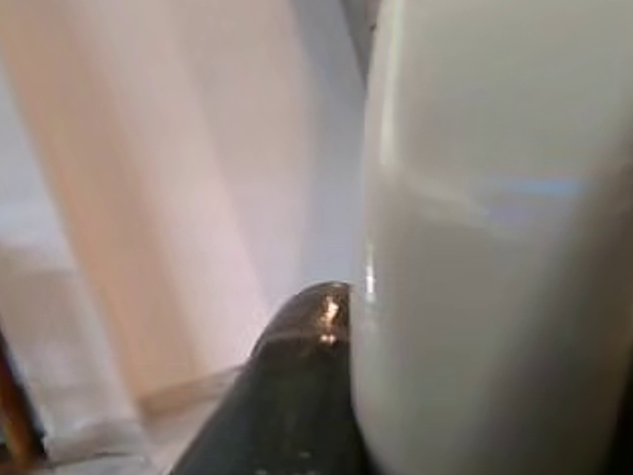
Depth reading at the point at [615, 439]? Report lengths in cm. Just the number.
5.9

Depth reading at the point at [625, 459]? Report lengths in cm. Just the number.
5.8

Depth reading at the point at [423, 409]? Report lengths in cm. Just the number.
5.9

